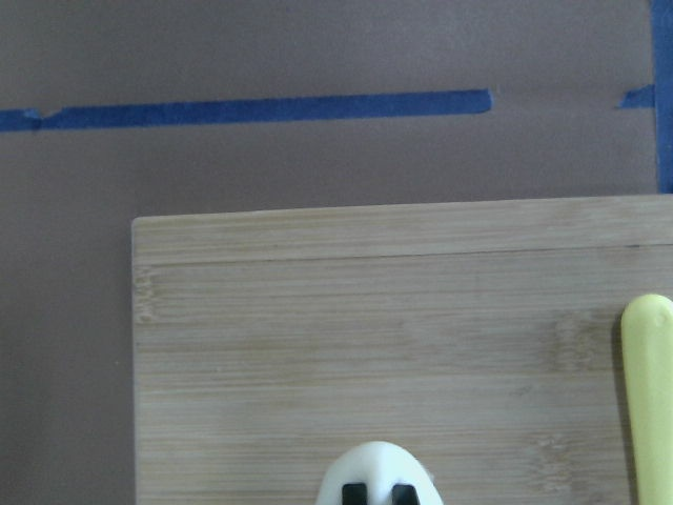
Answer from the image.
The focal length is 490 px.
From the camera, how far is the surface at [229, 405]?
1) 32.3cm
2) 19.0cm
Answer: 2) 19.0cm
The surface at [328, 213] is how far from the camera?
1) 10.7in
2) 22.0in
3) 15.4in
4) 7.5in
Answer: 4) 7.5in
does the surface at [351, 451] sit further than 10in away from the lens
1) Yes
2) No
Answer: 2) No
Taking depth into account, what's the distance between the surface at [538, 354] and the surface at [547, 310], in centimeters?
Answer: 1.7cm
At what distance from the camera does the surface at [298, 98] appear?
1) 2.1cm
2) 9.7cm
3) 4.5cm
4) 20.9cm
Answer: 4) 20.9cm
